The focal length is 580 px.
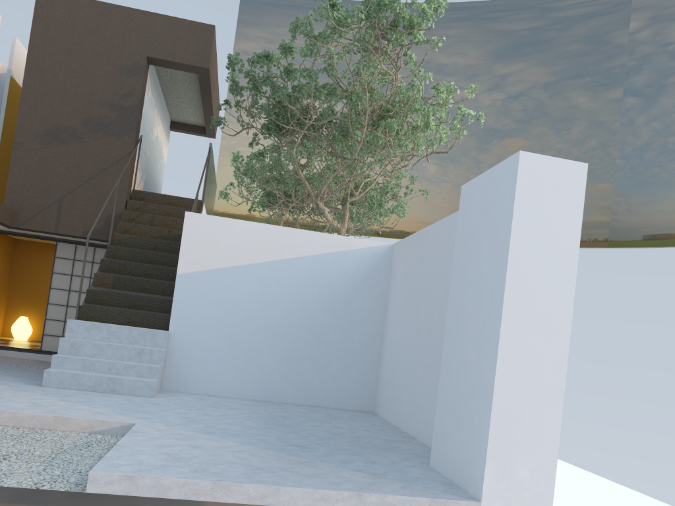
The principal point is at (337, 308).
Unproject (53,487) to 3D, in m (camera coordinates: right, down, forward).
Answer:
(-1.57, 1.00, 3.22)

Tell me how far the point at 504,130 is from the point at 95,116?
15.0 m

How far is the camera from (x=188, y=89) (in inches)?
429

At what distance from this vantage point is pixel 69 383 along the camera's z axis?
628 centimetres

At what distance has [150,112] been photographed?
1030 cm

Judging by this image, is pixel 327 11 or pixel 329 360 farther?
pixel 329 360

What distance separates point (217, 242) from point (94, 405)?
2.68 m

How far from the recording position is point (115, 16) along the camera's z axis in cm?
926

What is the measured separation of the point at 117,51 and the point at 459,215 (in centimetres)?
724

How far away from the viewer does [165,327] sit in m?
7.37

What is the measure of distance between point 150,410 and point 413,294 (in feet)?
10.0

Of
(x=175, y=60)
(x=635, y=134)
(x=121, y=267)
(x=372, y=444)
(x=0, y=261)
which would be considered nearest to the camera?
(x=372, y=444)

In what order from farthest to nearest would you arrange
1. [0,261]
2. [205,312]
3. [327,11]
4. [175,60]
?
[0,261] → [175,60] → [205,312] → [327,11]

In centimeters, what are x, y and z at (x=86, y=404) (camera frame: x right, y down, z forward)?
(-235, 90, 545)

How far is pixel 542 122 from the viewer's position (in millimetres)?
19737

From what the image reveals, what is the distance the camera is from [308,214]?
16.4m

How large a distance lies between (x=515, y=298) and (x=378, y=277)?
13.3ft

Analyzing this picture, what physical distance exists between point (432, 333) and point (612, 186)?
15.2 m

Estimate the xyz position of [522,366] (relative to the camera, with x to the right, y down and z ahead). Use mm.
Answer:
(1175, 373, 3698)

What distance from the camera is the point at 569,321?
12.4 ft

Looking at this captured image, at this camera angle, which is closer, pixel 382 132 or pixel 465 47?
pixel 382 132

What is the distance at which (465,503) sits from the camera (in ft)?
11.8

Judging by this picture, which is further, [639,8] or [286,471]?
[639,8]
